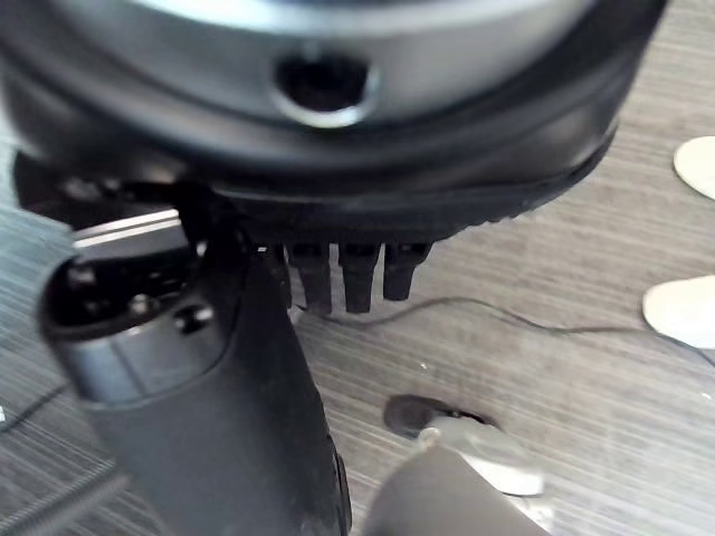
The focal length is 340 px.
The spot at pixel x=690, y=484 sits 51.5 centimetres from the camera.
Measured in 3D, the distance from the spot at pixel x=369, y=143 to the spot at pixel x=463, y=310 is 61.0 centimetres.
Relative to the camera, the spot at pixel x=647, y=270 sits at a depth of 60.3 centimetres.
